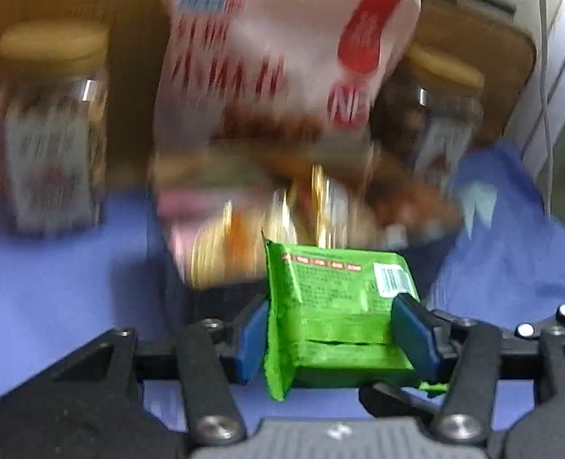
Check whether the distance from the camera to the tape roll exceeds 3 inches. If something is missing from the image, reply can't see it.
can't see it
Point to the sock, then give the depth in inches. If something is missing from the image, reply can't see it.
can't see it
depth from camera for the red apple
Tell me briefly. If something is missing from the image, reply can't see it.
can't see it
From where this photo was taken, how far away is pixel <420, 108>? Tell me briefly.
From the viewpoint of this photo, pixel <420, 108> is 14.4 inches away.
